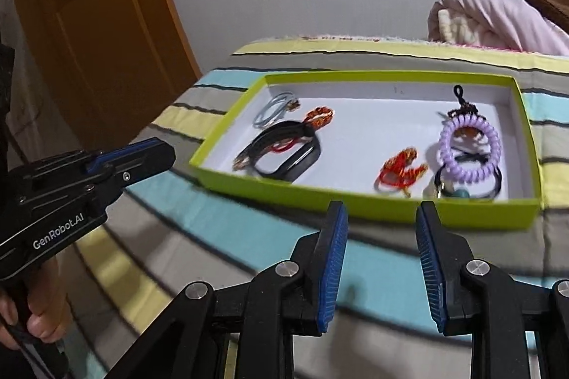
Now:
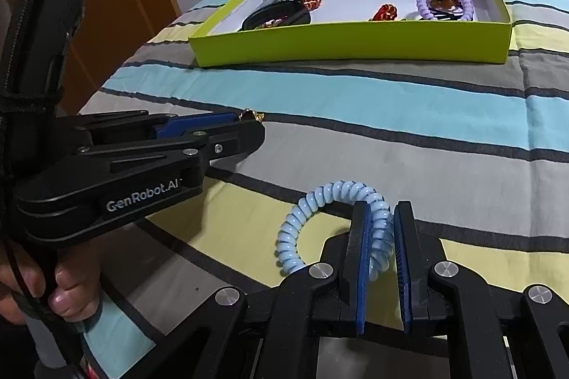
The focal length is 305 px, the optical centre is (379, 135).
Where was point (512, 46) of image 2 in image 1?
[539, 202]
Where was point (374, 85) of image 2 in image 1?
[389, 263]
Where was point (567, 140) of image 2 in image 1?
out of view
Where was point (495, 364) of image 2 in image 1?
on the gripper
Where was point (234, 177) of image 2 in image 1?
hidden
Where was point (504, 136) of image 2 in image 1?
hidden
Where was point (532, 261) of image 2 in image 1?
out of view
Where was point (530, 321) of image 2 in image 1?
on the gripper
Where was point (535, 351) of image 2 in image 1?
on the gripper
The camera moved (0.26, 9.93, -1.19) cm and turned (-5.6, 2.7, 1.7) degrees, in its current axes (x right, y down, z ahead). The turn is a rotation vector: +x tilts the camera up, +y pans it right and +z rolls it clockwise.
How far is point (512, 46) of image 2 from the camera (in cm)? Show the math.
In image 1: (539, 202)
Lens distortion: too large to triangulate
Depth ≈ 22.3 cm
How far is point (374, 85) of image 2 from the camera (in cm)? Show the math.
In image 1: (389, 263)
Lens distortion: too large to triangulate
Depth ≈ 20.6 cm
